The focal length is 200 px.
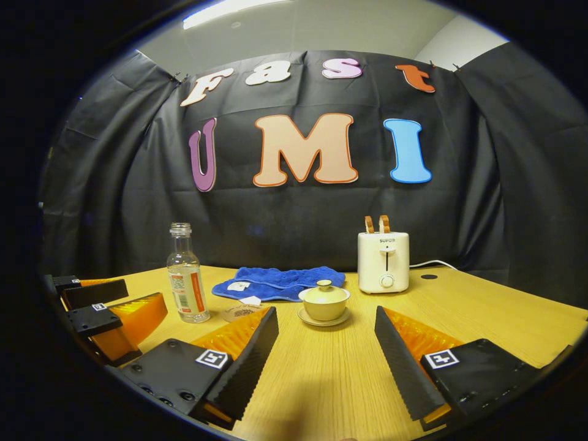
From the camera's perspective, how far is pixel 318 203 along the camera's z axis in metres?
0.67

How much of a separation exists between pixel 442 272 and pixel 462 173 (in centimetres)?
45.1

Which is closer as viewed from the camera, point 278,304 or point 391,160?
point 278,304

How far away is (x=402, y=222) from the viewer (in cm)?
61.2

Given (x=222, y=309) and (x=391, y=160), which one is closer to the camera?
(x=222, y=309)

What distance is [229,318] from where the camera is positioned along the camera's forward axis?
322mm

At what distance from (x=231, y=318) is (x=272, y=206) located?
1.531 ft

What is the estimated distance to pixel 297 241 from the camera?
70.5 cm

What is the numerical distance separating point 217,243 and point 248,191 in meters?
0.28

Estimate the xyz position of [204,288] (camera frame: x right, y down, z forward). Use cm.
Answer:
(-27.2, 21.9, 50.1)

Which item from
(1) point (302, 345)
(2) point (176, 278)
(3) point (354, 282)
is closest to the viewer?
(1) point (302, 345)

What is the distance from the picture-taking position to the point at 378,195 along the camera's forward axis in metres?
0.63

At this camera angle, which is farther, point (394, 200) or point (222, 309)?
point (394, 200)

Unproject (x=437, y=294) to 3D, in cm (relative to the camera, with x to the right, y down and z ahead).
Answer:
(33.6, 20.5, 34.6)

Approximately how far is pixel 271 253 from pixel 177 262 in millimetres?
457

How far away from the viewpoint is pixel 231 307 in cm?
37.3

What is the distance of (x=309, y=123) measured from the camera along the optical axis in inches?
25.97

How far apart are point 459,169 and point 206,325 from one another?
95.3cm

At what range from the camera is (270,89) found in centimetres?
69.5

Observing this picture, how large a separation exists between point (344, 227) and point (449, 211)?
41.5 centimetres

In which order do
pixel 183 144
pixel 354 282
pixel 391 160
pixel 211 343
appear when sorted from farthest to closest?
1. pixel 183 144
2. pixel 391 160
3. pixel 354 282
4. pixel 211 343

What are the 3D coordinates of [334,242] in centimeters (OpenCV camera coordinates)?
(14.1, 9.0, 67.8)

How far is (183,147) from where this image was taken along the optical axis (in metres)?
0.77
